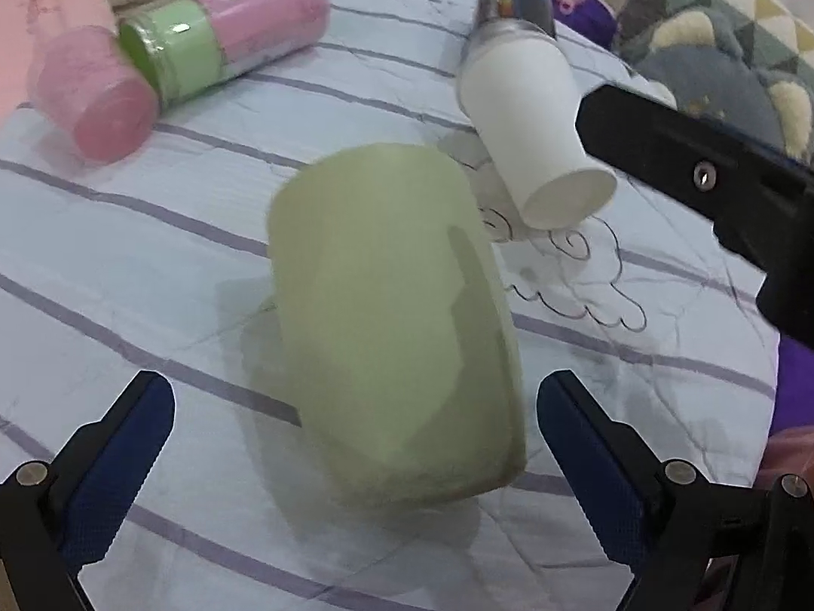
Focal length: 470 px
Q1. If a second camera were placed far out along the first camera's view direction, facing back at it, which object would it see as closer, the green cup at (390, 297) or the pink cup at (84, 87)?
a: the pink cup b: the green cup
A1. a

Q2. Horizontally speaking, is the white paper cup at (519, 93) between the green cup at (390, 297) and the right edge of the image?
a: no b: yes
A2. b

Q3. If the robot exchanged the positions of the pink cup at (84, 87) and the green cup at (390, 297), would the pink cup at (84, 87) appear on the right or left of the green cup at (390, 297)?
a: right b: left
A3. a

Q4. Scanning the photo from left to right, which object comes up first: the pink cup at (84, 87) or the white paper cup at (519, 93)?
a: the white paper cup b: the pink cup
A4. b

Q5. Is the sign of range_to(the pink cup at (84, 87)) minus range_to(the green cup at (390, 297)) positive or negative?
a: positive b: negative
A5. a

